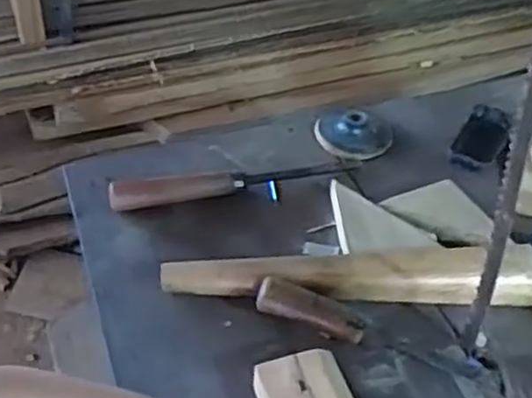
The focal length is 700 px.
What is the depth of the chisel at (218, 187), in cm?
77.5
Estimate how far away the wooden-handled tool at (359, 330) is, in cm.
64.6
